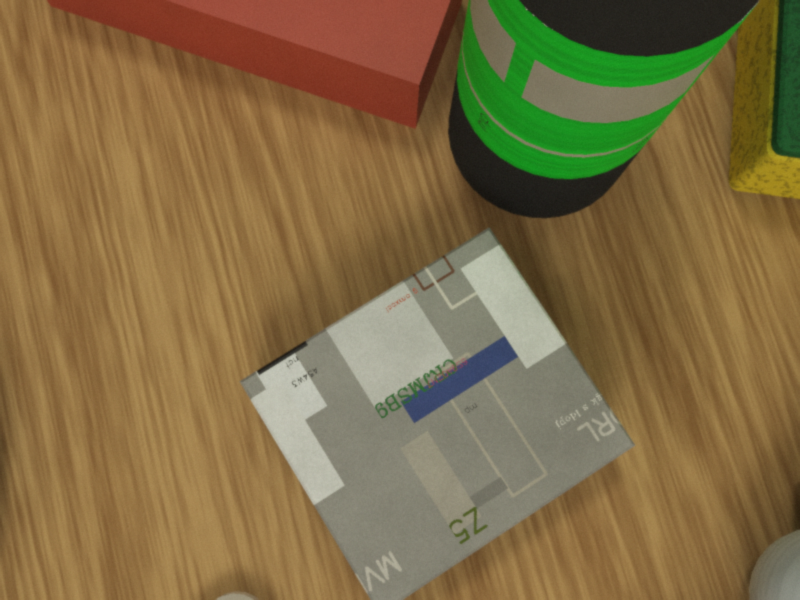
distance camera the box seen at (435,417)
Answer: 24.8 centimeters
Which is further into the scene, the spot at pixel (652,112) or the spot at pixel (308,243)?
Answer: the spot at pixel (308,243)
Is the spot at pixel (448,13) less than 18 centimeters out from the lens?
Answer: no
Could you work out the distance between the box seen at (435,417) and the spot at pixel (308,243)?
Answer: 7.4 centimeters
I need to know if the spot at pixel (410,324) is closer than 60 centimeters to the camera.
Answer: yes
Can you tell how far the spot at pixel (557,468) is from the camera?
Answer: 24.6 centimeters
